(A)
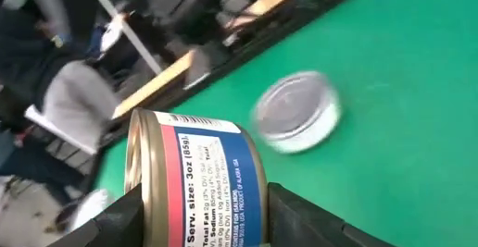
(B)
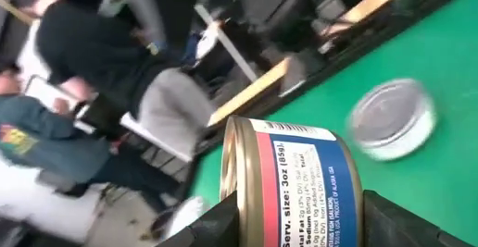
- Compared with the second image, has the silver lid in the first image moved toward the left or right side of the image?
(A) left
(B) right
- (A) left
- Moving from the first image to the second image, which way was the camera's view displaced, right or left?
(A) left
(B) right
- (A) left
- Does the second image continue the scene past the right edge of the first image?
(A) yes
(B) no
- (B) no
